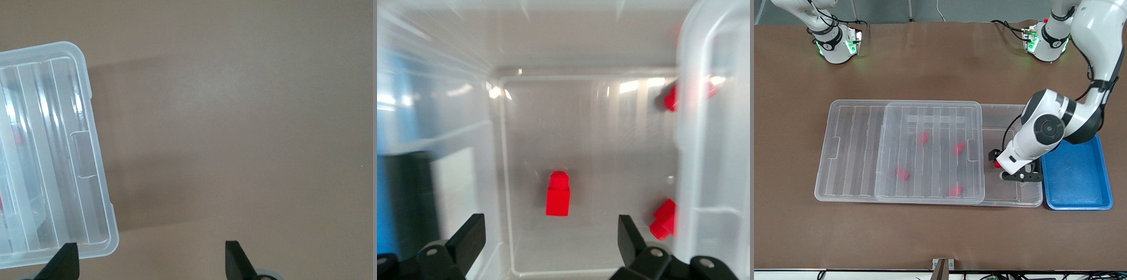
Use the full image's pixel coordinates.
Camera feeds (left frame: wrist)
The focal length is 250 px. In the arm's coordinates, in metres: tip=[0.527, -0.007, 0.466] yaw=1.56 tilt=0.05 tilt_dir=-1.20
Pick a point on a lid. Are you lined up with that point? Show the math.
Lid: at (58, 161)
Where the gripper would land: (170, 154)
Error right in the picture ≈ -0.225 m
Error up in the picture ≈ 0.004 m
Picture right, in the arm's axes = (cos(yaw), sin(yaw)) = (cos(1.56), sin(1.56)) = (0.011, 1.000)
Picture up, in the arm's axes = (-sin(yaw), cos(yaw)) = (-1.000, 0.011)
Move = error right × picture right + error up × picture up = -0.225 × (0.011, 1.000) + 0.004 × (-1.000, 0.011) = (-0.006, -0.225) m
Goal = tip + move = (0.527, -0.007) + (-0.006, -0.225) = (0.521, -0.232) m
Distance to move = √((-0.006)² + (-0.225)²) = 0.225 m
Lined up (within 0.02 m)? 0.225 ≥ 0.02, so no
